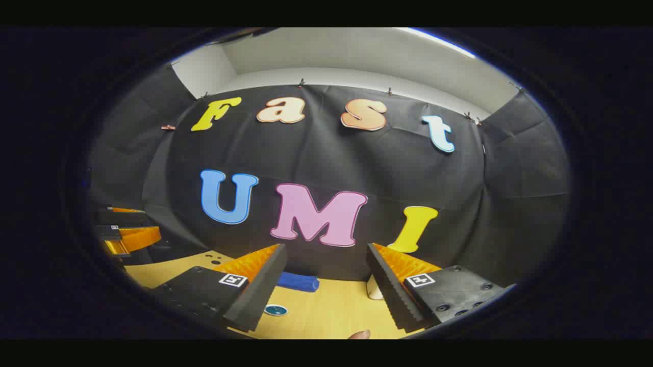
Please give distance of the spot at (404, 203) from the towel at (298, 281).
71.2 centimetres
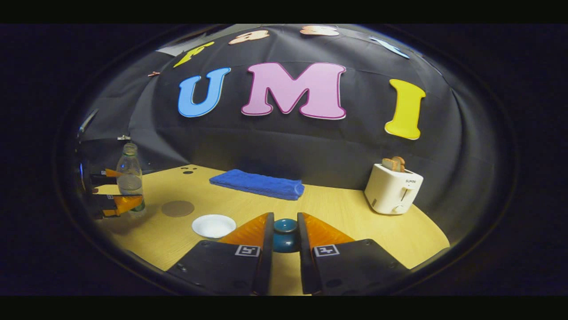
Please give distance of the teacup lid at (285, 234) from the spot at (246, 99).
55.6 centimetres
